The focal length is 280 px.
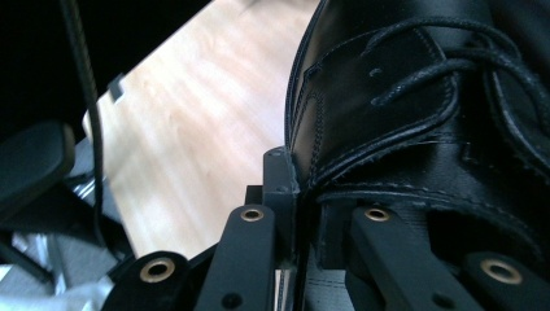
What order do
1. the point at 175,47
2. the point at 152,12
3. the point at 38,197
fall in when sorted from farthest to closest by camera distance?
the point at 152,12
the point at 175,47
the point at 38,197

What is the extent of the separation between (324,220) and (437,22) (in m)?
0.076

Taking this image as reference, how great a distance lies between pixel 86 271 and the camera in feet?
3.811

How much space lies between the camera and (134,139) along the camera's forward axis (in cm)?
40.8

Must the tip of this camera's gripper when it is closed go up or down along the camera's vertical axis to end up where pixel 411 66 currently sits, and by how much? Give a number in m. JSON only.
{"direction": "up", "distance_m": 0.037}

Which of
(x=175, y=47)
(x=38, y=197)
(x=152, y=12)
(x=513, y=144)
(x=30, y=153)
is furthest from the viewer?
(x=152, y=12)

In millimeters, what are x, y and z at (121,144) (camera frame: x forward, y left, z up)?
(412, 224, 17)

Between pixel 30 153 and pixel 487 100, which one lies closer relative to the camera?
pixel 487 100

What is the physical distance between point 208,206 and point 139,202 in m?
0.103

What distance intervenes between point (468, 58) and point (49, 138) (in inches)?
15.66

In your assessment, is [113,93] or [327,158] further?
[113,93]

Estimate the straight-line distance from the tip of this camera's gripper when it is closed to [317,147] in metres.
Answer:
0.024

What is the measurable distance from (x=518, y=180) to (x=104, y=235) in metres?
0.546

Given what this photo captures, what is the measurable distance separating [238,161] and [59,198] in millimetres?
261

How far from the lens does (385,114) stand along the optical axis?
8.5cm

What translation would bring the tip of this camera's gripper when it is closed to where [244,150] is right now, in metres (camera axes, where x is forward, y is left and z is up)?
(0.227, 0.044, 0.015)

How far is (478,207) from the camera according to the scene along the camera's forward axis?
72 millimetres

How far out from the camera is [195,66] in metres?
0.424

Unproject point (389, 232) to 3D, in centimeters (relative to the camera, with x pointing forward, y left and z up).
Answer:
(6.6, -2.7, -1.8)

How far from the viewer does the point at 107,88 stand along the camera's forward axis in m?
0.480

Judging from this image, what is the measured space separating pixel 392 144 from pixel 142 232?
341 mm

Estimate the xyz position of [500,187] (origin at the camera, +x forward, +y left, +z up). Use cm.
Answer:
(7.7, -6.3, -0.9)

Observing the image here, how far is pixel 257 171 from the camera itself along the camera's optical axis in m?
0.323

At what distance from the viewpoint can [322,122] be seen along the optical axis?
97mm

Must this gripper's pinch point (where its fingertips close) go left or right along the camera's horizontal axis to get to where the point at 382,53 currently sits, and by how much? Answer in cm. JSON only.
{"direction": "right", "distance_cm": 2.9}

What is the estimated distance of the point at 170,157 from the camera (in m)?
0.373

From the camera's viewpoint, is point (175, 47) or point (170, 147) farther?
point (175, 47)
